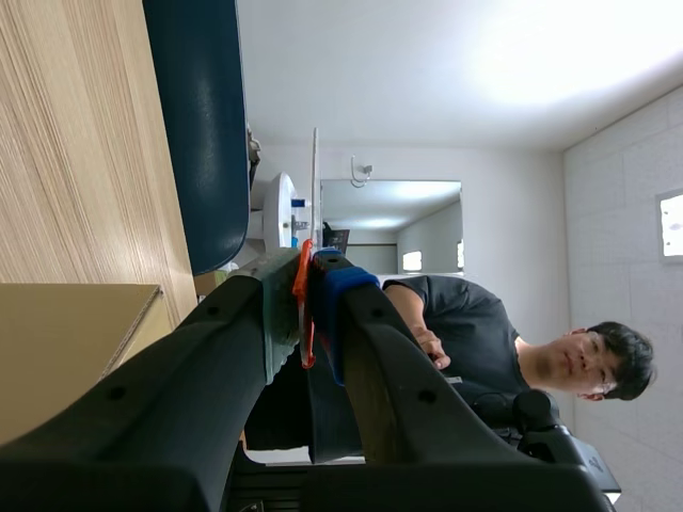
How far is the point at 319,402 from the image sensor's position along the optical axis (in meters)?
1.109

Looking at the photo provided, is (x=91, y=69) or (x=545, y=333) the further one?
(x=545, y=333)

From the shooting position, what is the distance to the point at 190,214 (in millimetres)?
543

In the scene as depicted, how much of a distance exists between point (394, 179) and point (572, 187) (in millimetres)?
1143

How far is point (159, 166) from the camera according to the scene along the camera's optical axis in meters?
0.449

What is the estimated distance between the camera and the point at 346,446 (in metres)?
1.115

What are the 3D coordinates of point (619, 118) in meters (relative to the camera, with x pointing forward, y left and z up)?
(2.240, -1.475, 0.732)

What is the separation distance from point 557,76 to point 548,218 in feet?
3.719

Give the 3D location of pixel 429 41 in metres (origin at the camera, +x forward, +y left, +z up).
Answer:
(1.598, -0.315, 0.819)

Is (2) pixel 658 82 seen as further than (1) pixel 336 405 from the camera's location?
Yes

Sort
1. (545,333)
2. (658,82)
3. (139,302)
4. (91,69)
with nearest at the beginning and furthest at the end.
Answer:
(139,302) → (91,69) → (658,82) → (545,333)

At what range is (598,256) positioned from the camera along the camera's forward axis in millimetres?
2412

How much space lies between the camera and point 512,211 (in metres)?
2.735

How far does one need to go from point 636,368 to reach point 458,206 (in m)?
1.922

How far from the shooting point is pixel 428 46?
163.1 centimetres

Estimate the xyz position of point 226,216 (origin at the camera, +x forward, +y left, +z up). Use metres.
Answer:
(0.589, 0.170, 0.053)

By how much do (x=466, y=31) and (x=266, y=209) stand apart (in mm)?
1373

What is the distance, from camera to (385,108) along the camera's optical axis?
7.169 feet

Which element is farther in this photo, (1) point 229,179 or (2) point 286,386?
(2) point 286,386

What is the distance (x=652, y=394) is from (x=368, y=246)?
2.068 meters

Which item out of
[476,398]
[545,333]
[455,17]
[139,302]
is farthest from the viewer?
[545,333]

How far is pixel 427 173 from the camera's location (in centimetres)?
273.1

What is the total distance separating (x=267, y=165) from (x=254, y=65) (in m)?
0.956
